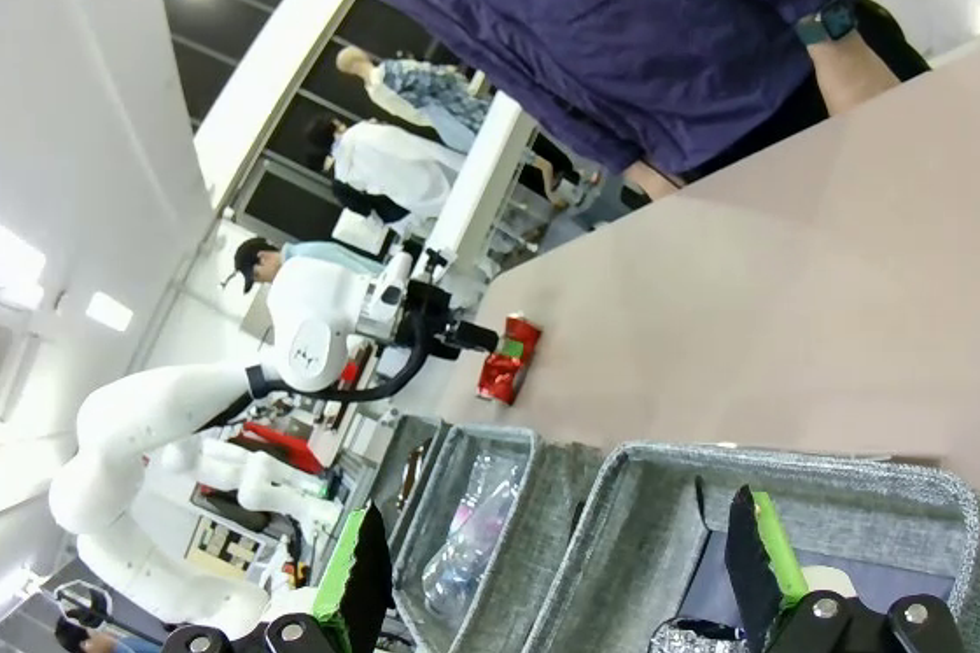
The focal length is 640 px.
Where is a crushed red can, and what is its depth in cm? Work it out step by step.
Position in the image: (503, 366)
Opposite edges: (493, 397), (524, 317)
Apparent size = √((524 - 493)² + (397 - 317)²) = 86 px
Actual size ≈ 11.7 cm
Distance = focal length × actual size / apparent size = 640 × 11.7 / 86 = 87.1 cm
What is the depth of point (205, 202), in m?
5.511
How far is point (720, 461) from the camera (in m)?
0.320
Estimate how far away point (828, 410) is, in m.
0.338
